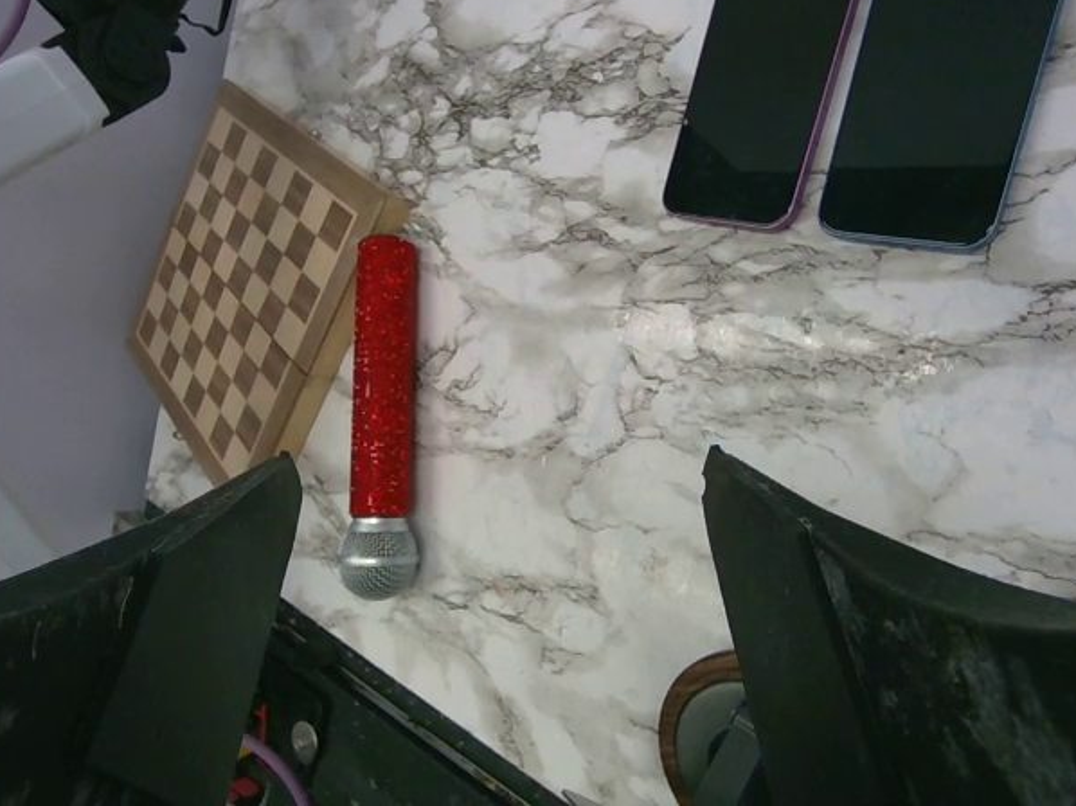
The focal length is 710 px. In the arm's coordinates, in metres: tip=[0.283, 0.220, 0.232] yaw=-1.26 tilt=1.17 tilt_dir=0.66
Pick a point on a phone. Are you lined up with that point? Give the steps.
Phone: at (785, 0)
Where the gripper would land, going straight down: (815, 485)
Error right in the image ≈ 0.010 m (measured parallel to the ground, though from here the point appears left of the landing spot)
Error up in the image ≈ 0.228 m
Image right, in the arm's axes = (cos(yaw), sin(yaw)) = (cos(-1.26), sin(-1.26)) = (0.306, -0.952)
Image up, in the arm's axes = (-sin(yaw), cos(yaw)) = (0.952, 0.306)
Move = error right × image right + error up × image up = 0.010 × (0.306, -0.952) + 0.228 × (0.952, 0.306) = (0.220, 0.060) m
Goal = tip + move = (0.283, 0.220) + (0.220, 0.060) = (0.503, 0.280) m
Length of the move = √(0.220² + 0.060²) = 0.228 m
Lined up (within 0.02 m)? 0.228 ≥ 0.02, so no
